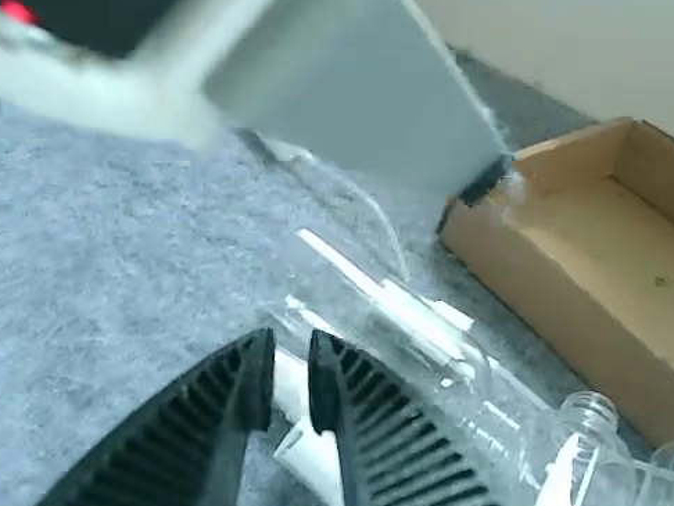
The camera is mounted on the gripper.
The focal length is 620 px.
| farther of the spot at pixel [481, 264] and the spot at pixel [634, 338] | The spot at pixel [481, 264] |
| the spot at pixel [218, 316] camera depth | 11.7 inches |
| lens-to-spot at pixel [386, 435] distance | 3.8 inches |
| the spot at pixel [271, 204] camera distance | 14.2 inches |
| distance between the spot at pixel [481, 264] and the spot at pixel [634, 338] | 3.5 inches |
